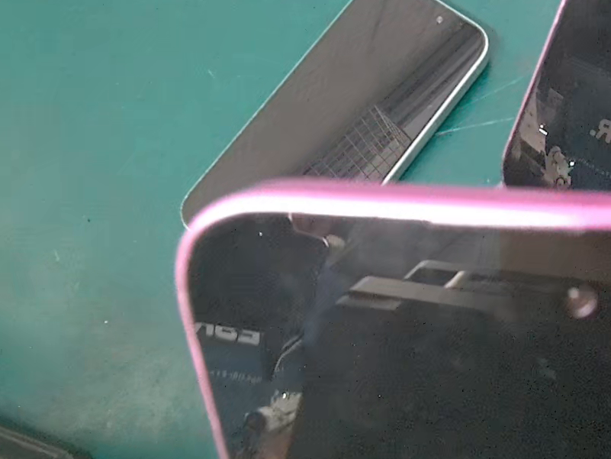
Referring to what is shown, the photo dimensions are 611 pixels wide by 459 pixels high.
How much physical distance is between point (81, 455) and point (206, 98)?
6.22 inches

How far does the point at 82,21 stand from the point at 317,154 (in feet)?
0.51

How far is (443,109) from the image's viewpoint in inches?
9.27

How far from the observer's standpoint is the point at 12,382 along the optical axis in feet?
0.90

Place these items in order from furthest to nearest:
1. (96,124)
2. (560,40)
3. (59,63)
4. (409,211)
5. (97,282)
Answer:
(59,63) > (96,124) > (97,282) > (560,40) > (409,211)

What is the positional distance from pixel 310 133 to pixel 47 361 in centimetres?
14.5

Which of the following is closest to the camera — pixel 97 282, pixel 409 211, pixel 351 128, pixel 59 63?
pixel 409 211

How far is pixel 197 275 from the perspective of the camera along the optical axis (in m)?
0.06

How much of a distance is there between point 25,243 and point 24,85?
8.2 centimetres

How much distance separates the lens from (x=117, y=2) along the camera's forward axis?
33.7 centimetres

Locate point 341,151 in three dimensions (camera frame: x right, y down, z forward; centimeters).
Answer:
(1.8, -3.2, 24.7)

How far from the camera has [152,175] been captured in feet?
0.94

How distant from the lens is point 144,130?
0.983 feet

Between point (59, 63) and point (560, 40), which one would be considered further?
point (59, 63)

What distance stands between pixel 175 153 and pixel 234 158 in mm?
33

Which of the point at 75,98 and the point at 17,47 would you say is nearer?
the point at 75,98

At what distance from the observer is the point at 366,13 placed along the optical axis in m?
0.27

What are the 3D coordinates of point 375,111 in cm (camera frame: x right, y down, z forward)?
(3.4, -5.0, 24.8)

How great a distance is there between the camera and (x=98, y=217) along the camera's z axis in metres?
0.29

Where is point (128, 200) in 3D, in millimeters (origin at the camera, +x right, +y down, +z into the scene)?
(-74, -10, 288)

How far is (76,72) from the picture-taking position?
1.076 feet

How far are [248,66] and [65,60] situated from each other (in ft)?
0.32

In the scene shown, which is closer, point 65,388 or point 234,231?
point 234,231
